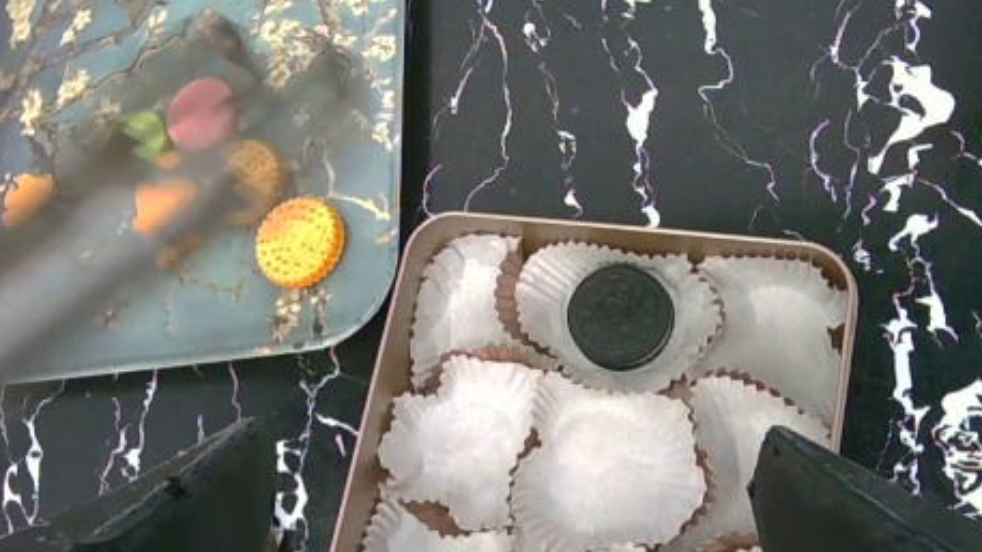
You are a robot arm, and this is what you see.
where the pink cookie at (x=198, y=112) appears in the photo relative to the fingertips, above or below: above
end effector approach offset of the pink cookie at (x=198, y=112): 0.32 m
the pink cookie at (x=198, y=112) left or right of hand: left
